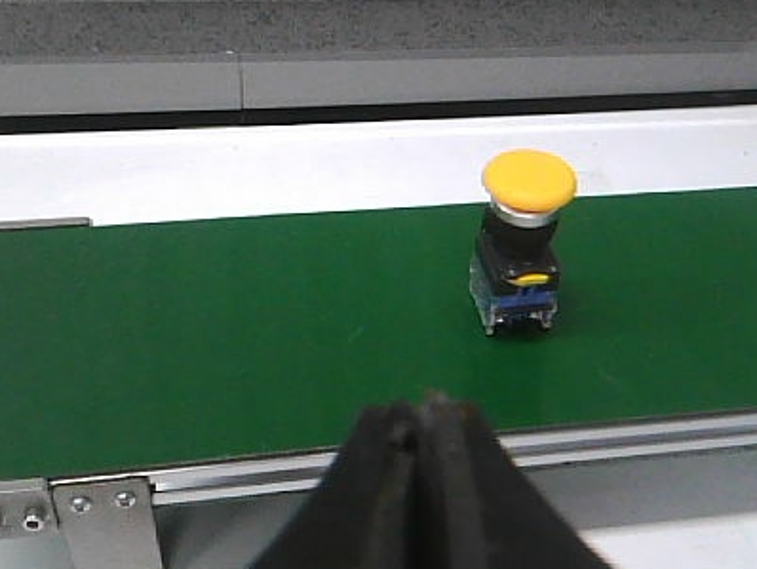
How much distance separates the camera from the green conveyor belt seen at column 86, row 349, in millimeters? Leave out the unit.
387
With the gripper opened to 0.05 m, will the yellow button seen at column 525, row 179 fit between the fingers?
Yes.
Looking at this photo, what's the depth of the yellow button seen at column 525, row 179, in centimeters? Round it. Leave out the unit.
37
